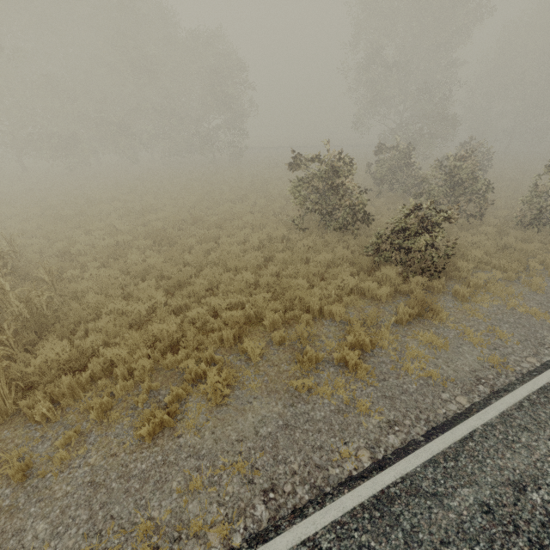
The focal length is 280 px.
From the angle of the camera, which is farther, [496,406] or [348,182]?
[348,182]

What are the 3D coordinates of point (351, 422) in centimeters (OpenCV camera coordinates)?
(134, 259, 483)

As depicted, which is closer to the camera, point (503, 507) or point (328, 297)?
point (503, 507)

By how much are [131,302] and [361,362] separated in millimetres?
6177

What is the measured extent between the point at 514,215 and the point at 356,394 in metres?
15.3

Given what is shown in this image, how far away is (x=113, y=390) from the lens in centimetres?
530

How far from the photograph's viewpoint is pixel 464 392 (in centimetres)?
535

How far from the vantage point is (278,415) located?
4.95 m

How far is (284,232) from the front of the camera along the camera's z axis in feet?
39.4

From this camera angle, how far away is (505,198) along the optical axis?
17.8 meters

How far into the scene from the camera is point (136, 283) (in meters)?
9.09

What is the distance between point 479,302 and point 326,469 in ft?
22.1

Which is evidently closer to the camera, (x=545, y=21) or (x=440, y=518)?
(x=440, y=518)

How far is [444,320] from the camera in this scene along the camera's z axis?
7.18 meters

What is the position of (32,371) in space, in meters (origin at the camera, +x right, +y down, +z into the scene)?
(-4.75, 1.89, 5.38)

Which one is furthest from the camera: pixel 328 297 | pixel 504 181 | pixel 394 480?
pixel 504 181

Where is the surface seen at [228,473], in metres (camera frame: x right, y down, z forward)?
(-0.70, 2.99, 4.13)

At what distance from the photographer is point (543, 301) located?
318 inches

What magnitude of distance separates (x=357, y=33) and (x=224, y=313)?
33.6 m

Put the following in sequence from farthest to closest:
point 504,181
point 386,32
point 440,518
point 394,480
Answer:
point 386,32 > point 504,181 > point 394,480 > point 440,518

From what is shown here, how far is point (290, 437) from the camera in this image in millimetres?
4598

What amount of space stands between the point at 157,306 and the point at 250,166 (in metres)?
26.1
